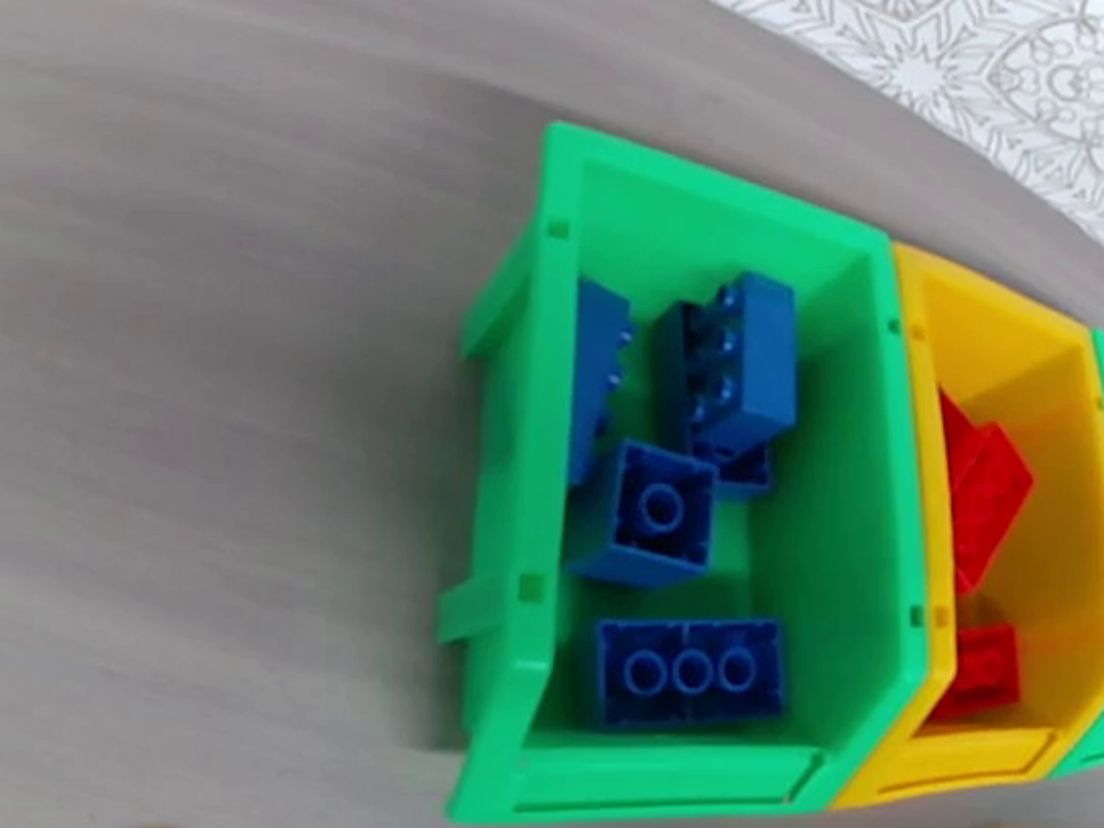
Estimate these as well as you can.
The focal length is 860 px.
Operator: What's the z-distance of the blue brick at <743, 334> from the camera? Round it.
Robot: ~0.25 m
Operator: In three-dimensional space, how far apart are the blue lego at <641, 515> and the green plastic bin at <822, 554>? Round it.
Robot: ~0.06 m
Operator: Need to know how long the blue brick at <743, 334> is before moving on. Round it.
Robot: ~0.05 m
